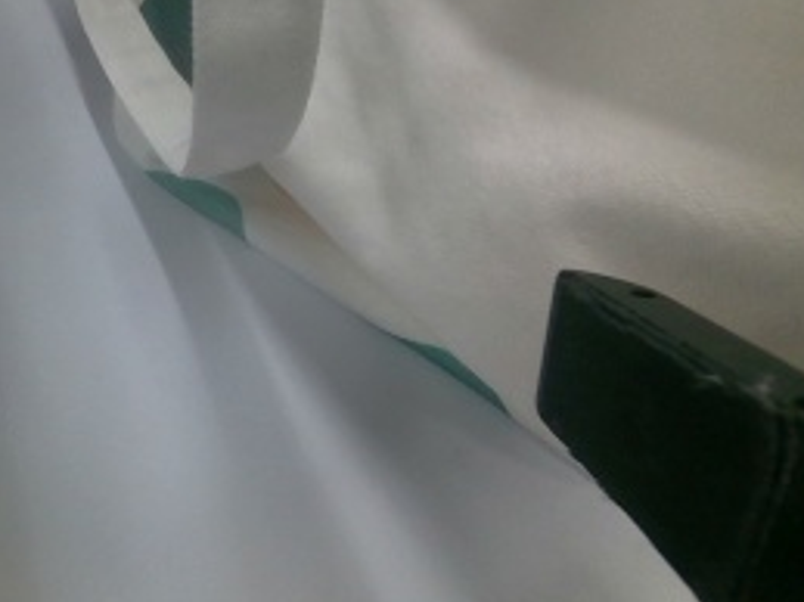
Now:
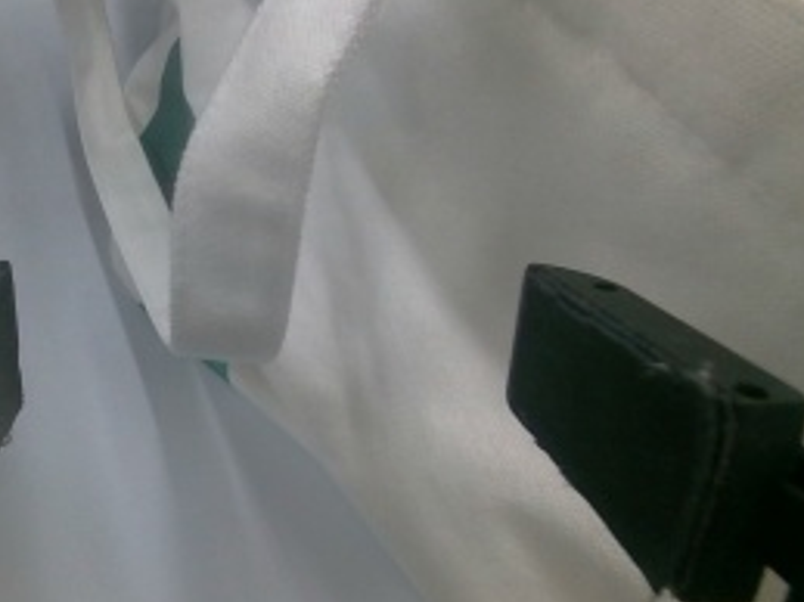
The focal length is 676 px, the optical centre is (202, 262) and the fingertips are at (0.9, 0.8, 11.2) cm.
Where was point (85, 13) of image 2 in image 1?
out of view
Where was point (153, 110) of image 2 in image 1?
out of view
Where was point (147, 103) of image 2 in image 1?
out of view
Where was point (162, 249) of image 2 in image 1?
[171, 100]
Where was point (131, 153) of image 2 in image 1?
[131, 21]
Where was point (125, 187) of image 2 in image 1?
[127, 52]
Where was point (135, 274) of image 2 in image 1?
[144, 126]
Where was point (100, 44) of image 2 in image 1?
out of view
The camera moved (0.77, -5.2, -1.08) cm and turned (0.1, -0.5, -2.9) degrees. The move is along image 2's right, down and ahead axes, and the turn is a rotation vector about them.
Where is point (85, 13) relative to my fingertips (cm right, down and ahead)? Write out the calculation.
In image 1: out of view, so can't triangulate
Depth by eye ≈ 27.6 cm
Right of the camera = (x - centre x) · depth / focal length = (85 - 202) · 27.6 / 676 = -4.8 cm
Down from the camera = (y - centre y) · depth / focal length = (13 - 262) · 27.6 / 676 = -10.2 cm
From the fingertips = (right, down, depth) - fingertips = (-4.8, -10.2, 27.6) - (0.9, 0.8, 11.2) = (-5.7, -11.0, 16.4) cm
Is that point where the fingertips would close? no
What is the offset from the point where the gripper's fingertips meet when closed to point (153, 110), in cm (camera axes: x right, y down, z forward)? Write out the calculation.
In image 1: out of view, so can't triangulate
Depth by eye ≈ 28.5 cm
Right of the camera = (x - centre x) · depth / focal length = (153 - 202) · 28.5 / 676 = -2.1 cm
Down from the camera = (y - centre y) · depth / focal length = (110 - 262) · 28.5 / 676 = -6.4 cm
From the fingertips = (right, down, depth) - fingertips = (-2.1, -6.4, 28.5) - (0.9, 0.8, 11.2) = (-3.0, -7.2, 17.3) cm
Is that point where the fingertips would close? no
